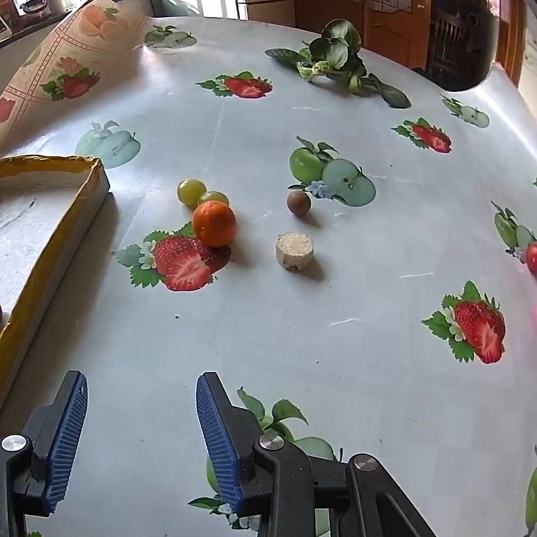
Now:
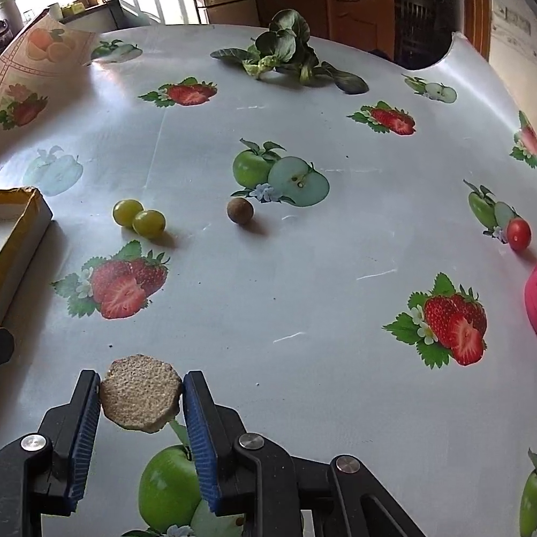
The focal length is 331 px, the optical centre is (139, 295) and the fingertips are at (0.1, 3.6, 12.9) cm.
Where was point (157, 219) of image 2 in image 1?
[222, 201]
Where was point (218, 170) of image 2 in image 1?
[275, 163]
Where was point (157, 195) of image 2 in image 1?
[218, 178]
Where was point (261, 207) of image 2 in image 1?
[316, 202]
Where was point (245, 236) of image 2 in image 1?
[302, 226]
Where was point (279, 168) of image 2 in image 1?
[332, 168]
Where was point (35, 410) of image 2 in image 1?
[95, 377]
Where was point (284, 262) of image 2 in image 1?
[338, 254]
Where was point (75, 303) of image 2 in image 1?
[138, 273]
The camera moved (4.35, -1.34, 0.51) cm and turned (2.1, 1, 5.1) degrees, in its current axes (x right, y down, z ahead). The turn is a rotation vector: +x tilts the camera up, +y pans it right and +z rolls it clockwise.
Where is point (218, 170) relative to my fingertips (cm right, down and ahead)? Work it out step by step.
Same point in image 1: (275, 163)
Lens distortion: too large to triangulate
Depth by eye ~ 28.9 cm
Right of the camera ~ 7.4 cm
Down from the camera ~ -11.8 cm
Offset = (right, down, depth) - fingertips = (7.4, -11.8, 28.9) - (0.1, 3.6, 12.9) = (7.3, -15.4, 16.0) cm
Is that point where the fingertips would close? no
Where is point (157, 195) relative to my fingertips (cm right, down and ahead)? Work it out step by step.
Same point in image 1: (218, 178)
Lens distortion: too large to triangulate
Depth by eye ~ 29.7 cm
Right of the camera ~ 1.7 cm
Down from the camera ~ -9.3 cm
Offset = (right, down, depth) - fingertips = (1.7, -9.3, 29.7) - (0.1, 3.6, 12.9) = (1.6, -12.9, 16.8) cm
Is that point where the fingertips would close? no
